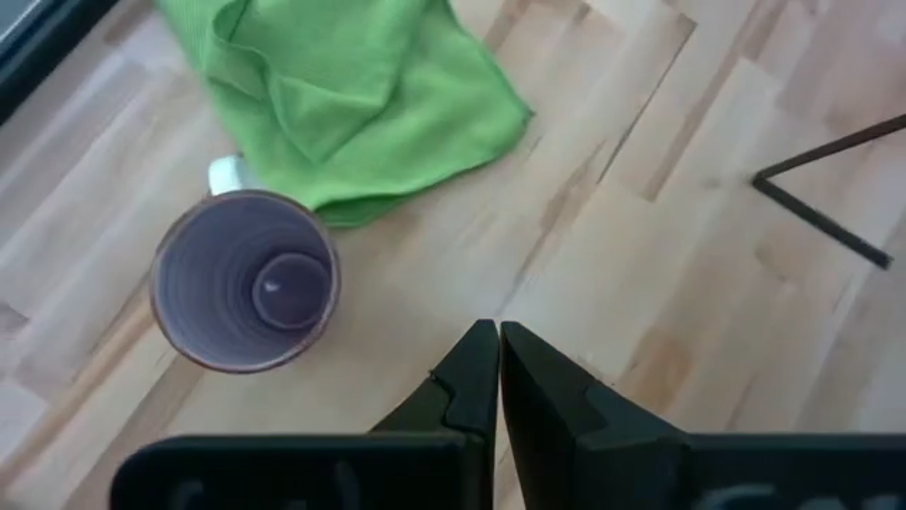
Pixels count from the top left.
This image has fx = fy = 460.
- How far across, left or right, is the purple cup seen at column 247, row 268 from the jaws?
- Left by 14.2 cm
- In the image from the wrist camera, what shift lines the gripper up on the green cloth seen at column 370, row 105?
- Left by 7.1 cm, up by 4.8 cm
- With 11 cm more along my pointing direction, would I still be short of the green cloth seen at column 370, row 105?
- Yes
- How far ahead of your fingertips is the purple cup seen at column 247, row 268, counting only the way the gripper faces?
- About 16.9 cm
